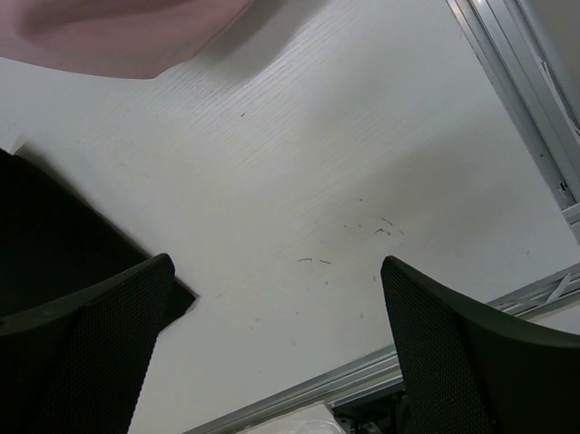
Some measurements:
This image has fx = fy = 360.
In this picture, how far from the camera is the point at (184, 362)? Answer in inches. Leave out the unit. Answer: 18.5
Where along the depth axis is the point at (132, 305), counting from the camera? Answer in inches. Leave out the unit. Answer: 4.4
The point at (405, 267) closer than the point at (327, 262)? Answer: Yes.
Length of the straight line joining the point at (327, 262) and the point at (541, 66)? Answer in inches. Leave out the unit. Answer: 10.0
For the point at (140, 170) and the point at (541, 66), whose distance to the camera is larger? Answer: point at (140, 170)
